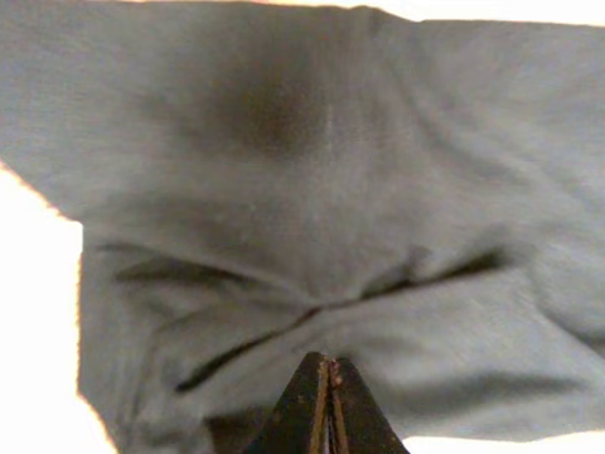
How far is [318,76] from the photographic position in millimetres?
149

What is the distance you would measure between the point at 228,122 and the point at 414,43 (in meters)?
0.075

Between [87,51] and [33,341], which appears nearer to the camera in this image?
[87,51]

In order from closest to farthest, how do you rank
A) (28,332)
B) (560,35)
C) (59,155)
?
(560,35) → (59,155) → (28,332)

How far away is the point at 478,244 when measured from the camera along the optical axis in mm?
169

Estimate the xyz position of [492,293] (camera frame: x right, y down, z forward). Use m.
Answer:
(0.084, 0.029, 0.174)

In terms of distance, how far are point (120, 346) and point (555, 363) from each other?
0.672ft

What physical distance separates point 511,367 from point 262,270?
0.125 m

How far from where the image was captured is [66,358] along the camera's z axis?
0.209 metres

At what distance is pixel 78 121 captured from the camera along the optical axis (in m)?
0.167

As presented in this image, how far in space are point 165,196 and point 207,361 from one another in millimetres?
75

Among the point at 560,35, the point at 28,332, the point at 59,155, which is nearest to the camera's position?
the point at 560,35

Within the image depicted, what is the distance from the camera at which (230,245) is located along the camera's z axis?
0.174 m

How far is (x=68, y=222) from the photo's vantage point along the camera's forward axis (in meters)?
0.184

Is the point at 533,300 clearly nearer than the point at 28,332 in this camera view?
Yes

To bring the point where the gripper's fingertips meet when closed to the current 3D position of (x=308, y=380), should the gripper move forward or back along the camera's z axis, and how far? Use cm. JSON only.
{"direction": "back", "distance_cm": 1.8}

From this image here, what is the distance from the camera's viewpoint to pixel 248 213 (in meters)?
0.172

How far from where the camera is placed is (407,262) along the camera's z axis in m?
0.171

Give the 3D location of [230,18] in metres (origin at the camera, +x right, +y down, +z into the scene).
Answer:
(-0.025, -0.074, 0.146)

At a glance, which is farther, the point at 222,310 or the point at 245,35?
the point at 222,310

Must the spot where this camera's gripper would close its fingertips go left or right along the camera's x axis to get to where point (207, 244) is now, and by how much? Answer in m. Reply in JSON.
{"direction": "left", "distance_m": 0.045}

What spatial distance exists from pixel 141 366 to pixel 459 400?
15.2 cm

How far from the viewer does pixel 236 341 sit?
0.182 m

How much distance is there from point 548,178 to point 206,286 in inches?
5.89

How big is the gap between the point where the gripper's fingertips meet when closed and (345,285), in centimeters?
8.3

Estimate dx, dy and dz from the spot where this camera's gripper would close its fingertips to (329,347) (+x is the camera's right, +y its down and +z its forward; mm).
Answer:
(7, 20, 89)

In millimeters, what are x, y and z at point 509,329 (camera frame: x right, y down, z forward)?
(95, 47, 180)
